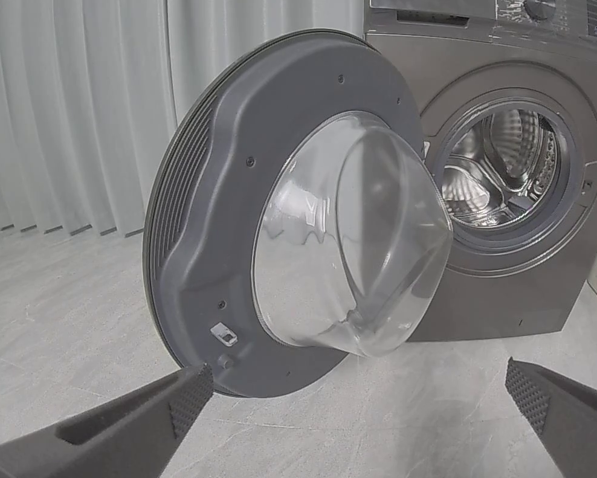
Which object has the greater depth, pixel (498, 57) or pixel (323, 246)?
pixel (498, 57)

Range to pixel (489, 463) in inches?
18.8

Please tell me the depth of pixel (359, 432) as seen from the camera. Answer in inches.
23.5

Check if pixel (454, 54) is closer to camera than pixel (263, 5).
Yes.

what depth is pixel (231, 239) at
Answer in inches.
10.1

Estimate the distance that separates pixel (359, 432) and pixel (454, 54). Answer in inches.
29.4

